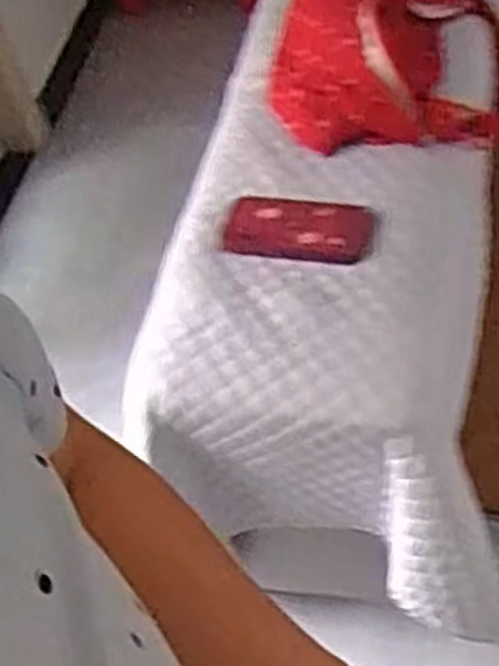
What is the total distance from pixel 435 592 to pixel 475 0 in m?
0.731

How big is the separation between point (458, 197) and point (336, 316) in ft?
0.722

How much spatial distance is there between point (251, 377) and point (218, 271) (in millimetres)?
136

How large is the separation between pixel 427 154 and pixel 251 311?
298mm

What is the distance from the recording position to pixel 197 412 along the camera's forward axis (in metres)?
1.024

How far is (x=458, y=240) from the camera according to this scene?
42.21 inches

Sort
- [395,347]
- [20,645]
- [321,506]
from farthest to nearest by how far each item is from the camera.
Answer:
[321,506] → [395,347] → [20,645]

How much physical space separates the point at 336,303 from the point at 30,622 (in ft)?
2.603

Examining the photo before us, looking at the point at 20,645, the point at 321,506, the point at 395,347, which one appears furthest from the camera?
the point at 321,506

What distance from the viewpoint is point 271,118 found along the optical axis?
1.195 m

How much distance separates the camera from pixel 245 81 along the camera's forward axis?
1.314 m

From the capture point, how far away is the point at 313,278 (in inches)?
41.43

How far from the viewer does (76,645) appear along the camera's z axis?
0.854 feet

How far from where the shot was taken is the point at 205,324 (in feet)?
3.388

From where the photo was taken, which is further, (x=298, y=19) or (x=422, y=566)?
(x=298, y=19)

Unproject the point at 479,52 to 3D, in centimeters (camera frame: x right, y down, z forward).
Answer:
(29.9, -36.4, 127.5)

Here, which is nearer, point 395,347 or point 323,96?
point 395,347

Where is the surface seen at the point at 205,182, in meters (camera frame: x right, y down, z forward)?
(-0.050, -0.175, 1.177)

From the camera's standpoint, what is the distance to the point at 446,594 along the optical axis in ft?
3.429

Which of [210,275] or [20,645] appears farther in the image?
[210,275]

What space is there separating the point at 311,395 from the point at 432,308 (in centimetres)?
15.9

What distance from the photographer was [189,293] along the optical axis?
106.4 cm

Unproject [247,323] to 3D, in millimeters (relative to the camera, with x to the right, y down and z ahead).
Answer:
(-1, -10, 1015)
